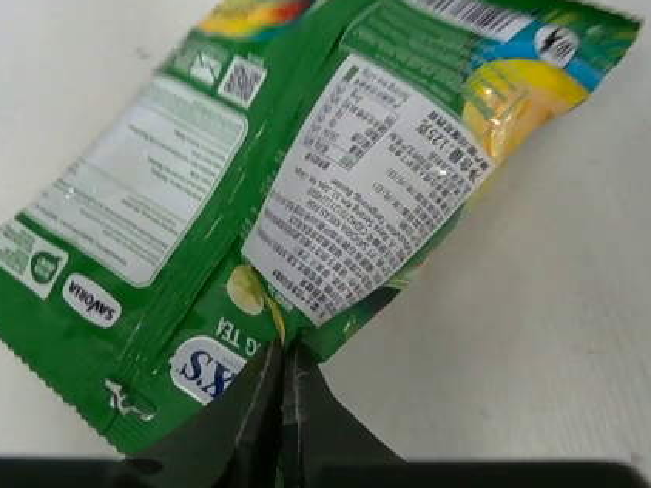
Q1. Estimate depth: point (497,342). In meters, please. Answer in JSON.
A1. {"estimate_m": 0.182}

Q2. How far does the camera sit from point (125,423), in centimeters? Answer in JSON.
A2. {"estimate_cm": 15.7}

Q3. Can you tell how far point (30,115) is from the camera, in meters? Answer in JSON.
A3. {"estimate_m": 0.254}

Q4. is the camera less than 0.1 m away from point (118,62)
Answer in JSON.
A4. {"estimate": false}

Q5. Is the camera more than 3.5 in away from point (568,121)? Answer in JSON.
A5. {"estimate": true}

